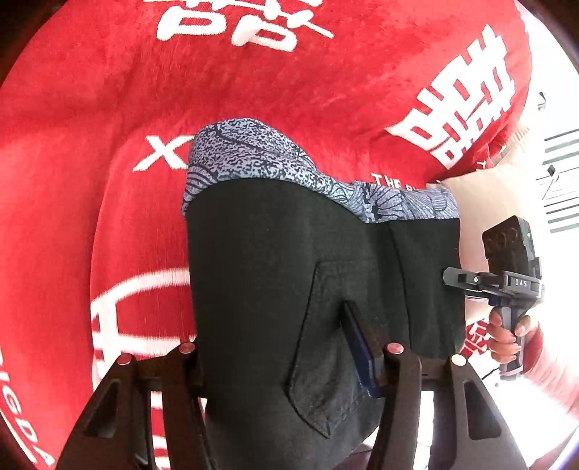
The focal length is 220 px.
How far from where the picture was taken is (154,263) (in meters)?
0.176

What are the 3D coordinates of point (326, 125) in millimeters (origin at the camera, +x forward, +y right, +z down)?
(283, 49, -173)

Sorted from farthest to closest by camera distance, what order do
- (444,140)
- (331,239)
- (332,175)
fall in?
(444,140) → (332,175) → (331,239)

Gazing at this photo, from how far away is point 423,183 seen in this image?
471 mm

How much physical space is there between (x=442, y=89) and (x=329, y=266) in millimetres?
357

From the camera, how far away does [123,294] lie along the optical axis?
0.160 meters

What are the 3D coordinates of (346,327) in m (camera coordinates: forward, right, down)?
(0.100, 0.026, 0.039)

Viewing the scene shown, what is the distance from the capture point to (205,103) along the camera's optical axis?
0.202 meters

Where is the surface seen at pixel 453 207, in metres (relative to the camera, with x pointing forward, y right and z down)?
(0.190, 0.173, -0.042)

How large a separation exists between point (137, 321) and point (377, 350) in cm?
19.2

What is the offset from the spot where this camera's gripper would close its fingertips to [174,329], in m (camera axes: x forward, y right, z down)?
(0.035, -0.101, 0.038)

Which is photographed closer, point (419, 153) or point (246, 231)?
point (246, 231)

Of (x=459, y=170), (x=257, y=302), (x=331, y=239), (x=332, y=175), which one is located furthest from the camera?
(x=459, y=170)

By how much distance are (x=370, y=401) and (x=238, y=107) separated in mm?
304

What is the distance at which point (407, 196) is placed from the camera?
0.182 meters

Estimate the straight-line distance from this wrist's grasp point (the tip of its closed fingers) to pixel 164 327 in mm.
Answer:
121

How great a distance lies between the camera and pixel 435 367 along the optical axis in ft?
0.205

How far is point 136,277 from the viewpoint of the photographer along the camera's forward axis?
0.167 m

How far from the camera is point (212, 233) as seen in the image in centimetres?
8.6

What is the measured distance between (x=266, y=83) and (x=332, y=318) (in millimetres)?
236

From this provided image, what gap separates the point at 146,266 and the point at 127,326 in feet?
0.197

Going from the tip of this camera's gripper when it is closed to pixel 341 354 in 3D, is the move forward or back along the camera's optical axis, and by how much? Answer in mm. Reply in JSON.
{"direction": "back", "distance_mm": 27}

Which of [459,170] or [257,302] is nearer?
[257,302]

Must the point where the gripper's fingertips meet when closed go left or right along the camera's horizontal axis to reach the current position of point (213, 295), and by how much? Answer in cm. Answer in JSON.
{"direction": "left", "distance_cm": 3.0}

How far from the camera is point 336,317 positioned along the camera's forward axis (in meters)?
0.105

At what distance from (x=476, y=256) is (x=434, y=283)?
1.171 feet

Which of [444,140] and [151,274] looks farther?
[444,140]
